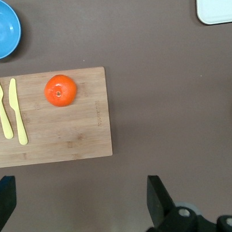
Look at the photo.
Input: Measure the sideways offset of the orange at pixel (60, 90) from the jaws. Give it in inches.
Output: Left: 3 in.
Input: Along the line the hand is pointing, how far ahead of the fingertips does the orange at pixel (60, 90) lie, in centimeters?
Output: 35 cm.
